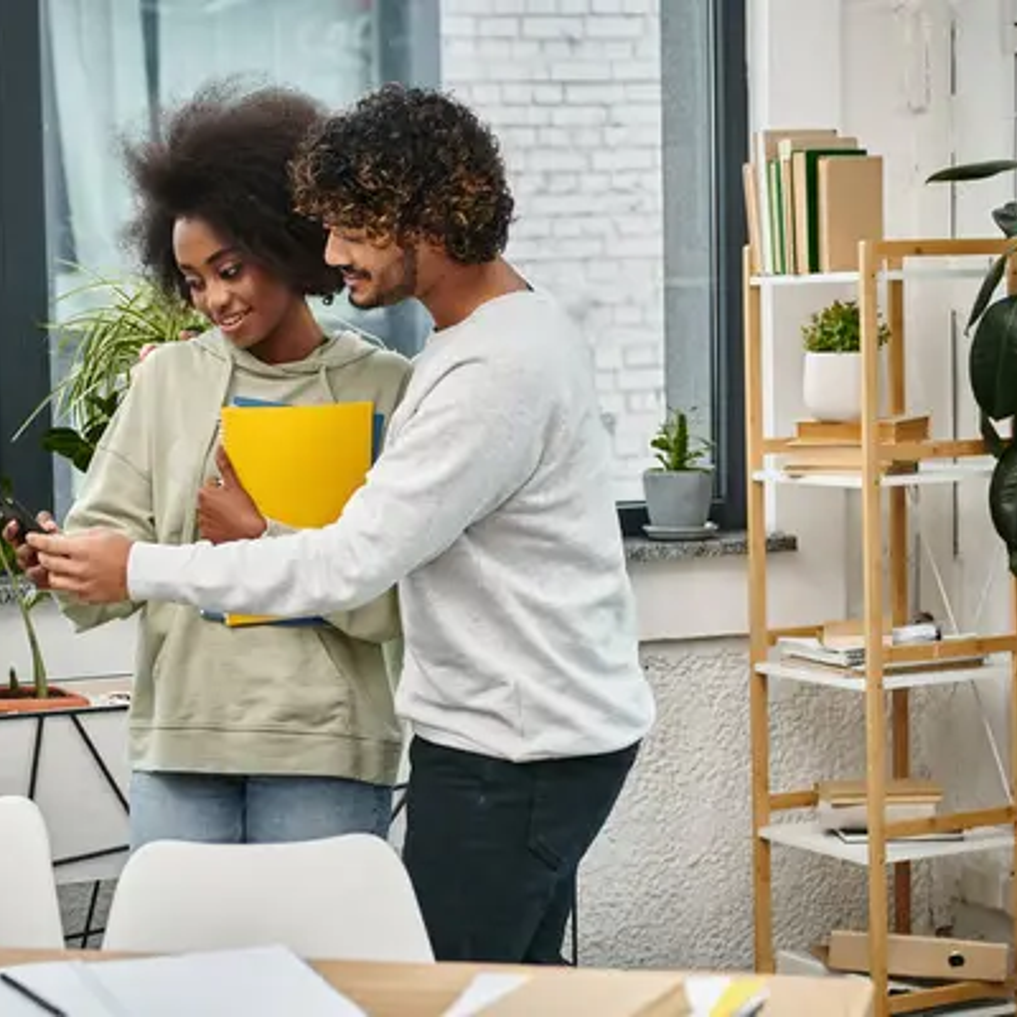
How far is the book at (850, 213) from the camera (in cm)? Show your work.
Opposite edges: (850, 156), (850, 271)
Physical span ≈ 20.6 cm
Span in pixels = 271 − 156 = 115 px
Focal length ≈ 2230 px
Distance = focal length × physical span / span in pixels = 2230 × 20.6 / 115 = 399.5 cm
